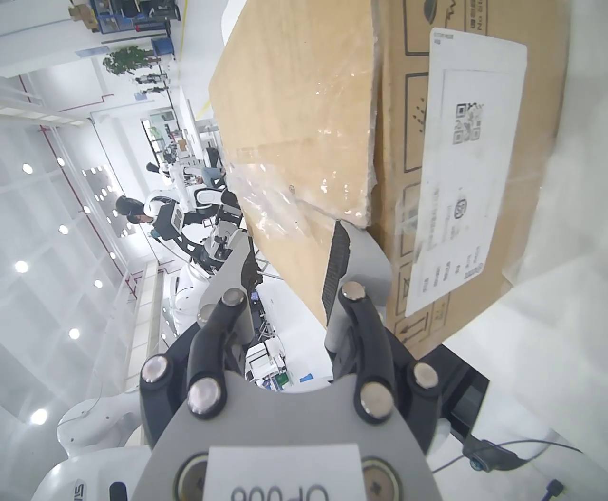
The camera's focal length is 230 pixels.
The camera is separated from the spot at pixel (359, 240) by 10.0 centimeters.
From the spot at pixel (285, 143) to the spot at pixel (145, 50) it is 632.1 centimeters.
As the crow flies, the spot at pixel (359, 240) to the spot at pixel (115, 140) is 784.7 centimeters.
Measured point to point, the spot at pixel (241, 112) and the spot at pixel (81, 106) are 774.0 centimeters apart.
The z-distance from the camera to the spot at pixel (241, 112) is 20.3 centimeters.
